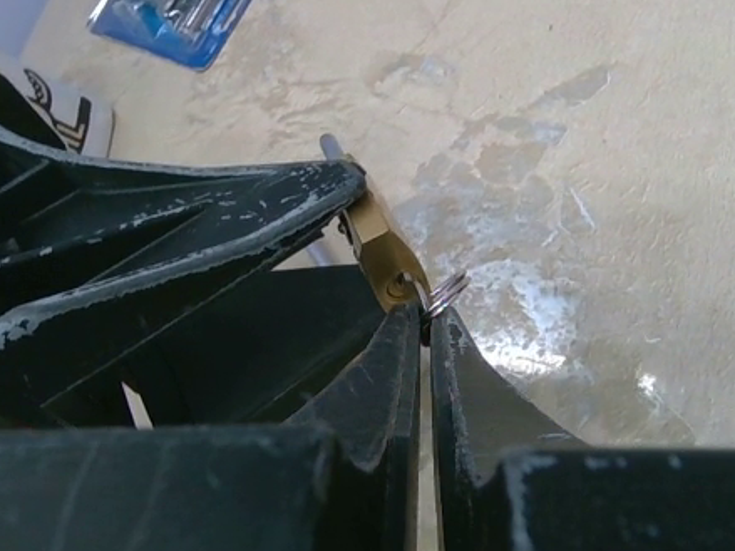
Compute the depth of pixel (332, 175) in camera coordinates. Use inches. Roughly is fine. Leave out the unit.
6

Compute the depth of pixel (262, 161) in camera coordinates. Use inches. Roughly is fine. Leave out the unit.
14

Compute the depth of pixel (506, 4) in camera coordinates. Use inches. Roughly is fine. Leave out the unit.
11

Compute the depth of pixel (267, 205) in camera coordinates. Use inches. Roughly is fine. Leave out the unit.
6

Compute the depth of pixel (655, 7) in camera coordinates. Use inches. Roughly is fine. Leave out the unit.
9

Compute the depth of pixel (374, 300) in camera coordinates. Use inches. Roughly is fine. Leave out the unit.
7

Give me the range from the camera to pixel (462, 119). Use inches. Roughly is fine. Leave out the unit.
11

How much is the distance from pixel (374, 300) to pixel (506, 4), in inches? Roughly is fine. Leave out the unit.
7

